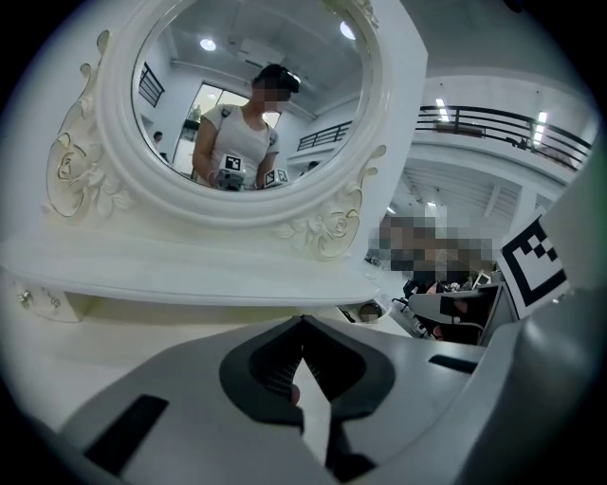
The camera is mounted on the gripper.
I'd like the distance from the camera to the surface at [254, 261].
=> Measured from the camera, the surface at [254, 261] is 9.5 inches away.
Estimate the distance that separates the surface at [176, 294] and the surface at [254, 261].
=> The 3D distance between the surface at [176, 294] and the surface at [254, 261] comes to 5.3 inches.
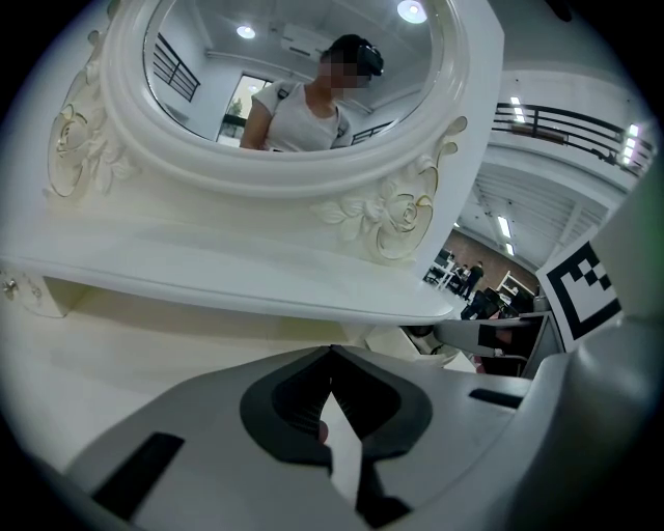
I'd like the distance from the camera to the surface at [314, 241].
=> Measured from the camera, the surface at [314, 241] is 8.5 inches away.
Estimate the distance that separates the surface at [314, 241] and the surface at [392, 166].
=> The 3D distance between the surface at [314, 241] and the surface at [392, 166] comes to 5.8 inches.
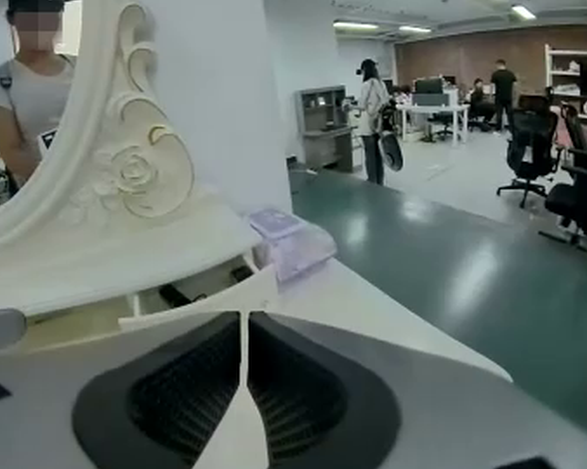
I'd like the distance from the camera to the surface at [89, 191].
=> Measured from the camera, the surface at [89, 191] is 11.5 inches away.
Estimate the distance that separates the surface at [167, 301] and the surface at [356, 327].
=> The 3D distance between the surface at [167, 301] and the surface at [356, 327] comes to 9.1 inches.
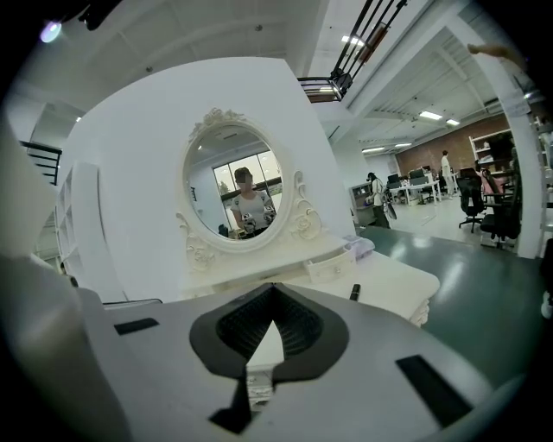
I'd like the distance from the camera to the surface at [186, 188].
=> Measured from the camera, the surface at [186, 188] is 21.6 inches away.
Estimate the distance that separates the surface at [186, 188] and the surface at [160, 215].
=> The 3D distance between the surface at [186, 188] and the surface at [160, 215] comes to 7.9 inches.
